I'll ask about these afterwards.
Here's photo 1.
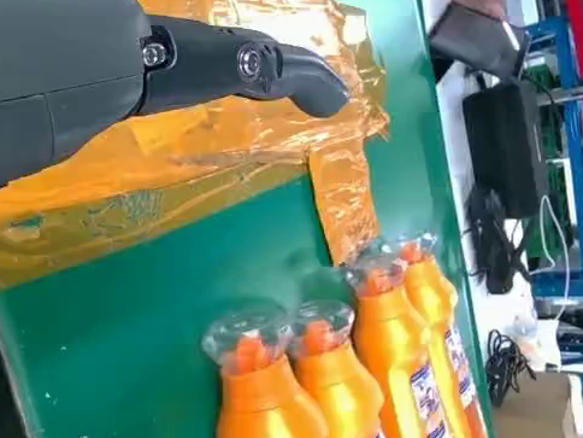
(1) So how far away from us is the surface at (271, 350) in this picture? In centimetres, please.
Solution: 35.0
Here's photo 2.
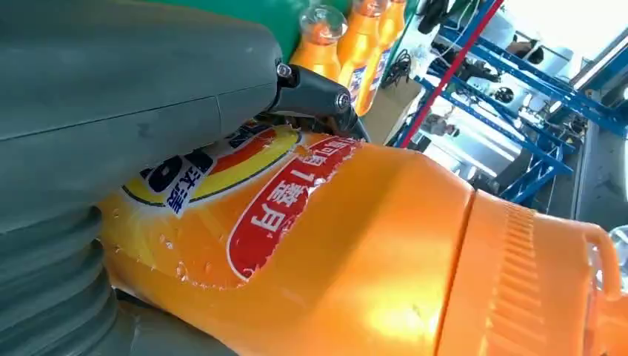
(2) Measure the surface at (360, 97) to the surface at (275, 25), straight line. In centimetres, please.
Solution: 28.9
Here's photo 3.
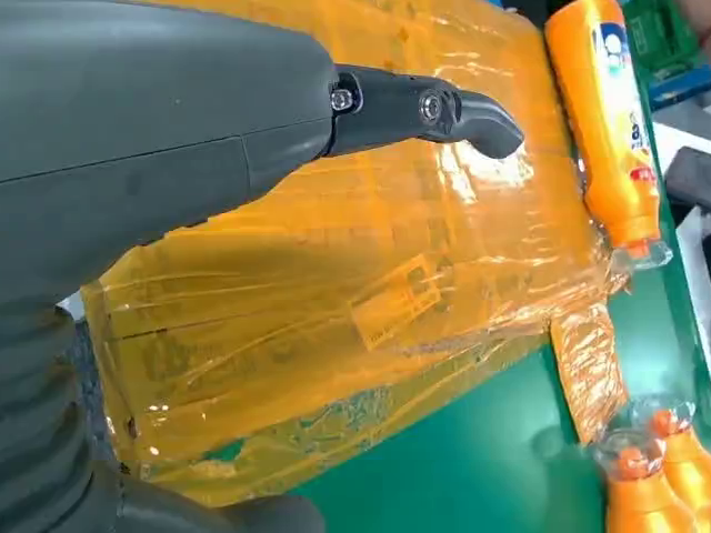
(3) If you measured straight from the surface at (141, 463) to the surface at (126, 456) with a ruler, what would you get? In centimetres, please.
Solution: 0.7
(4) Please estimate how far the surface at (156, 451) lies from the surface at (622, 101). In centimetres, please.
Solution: 50.2
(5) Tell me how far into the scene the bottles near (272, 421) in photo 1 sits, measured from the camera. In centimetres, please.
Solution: 34.1
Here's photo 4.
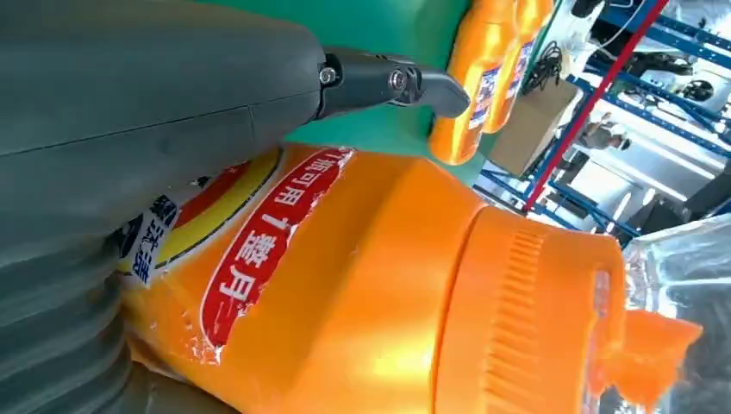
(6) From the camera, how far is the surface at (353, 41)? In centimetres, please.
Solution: 33.6
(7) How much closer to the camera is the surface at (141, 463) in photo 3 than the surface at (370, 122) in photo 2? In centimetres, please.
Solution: 85.4
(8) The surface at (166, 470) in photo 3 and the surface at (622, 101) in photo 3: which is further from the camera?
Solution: surface at (622, 101) in photo 3
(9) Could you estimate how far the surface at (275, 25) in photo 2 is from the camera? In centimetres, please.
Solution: 38.7
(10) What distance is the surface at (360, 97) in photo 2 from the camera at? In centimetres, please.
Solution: 64.1
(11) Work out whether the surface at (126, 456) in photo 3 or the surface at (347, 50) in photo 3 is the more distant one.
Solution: surface at (347, 50) in photo 3
